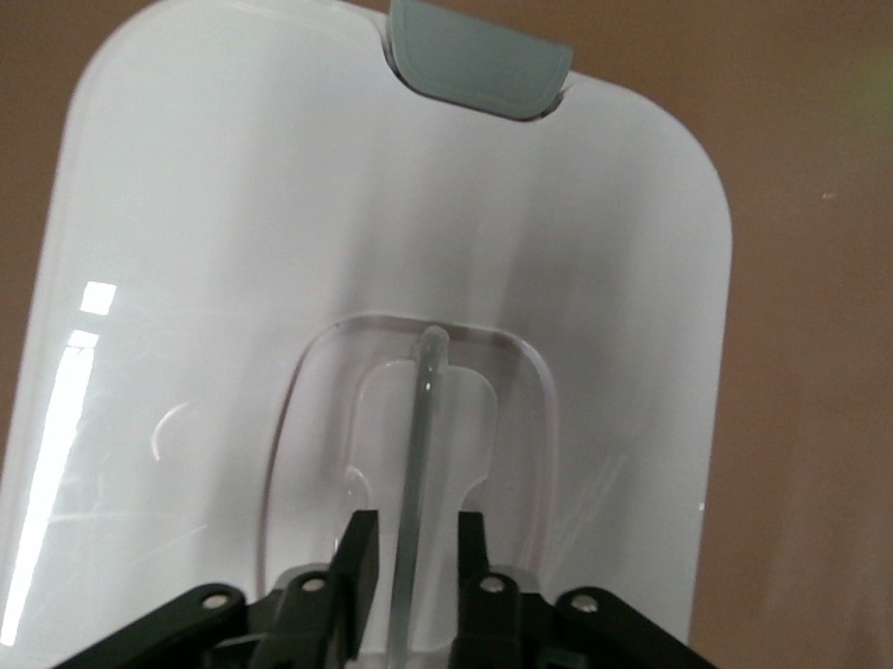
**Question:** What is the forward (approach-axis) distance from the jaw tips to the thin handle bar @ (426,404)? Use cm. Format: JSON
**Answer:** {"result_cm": 3.8}

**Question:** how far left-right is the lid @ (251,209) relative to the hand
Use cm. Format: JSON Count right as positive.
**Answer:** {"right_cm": -6.4}

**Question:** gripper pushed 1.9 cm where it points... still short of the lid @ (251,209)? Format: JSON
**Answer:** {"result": true}

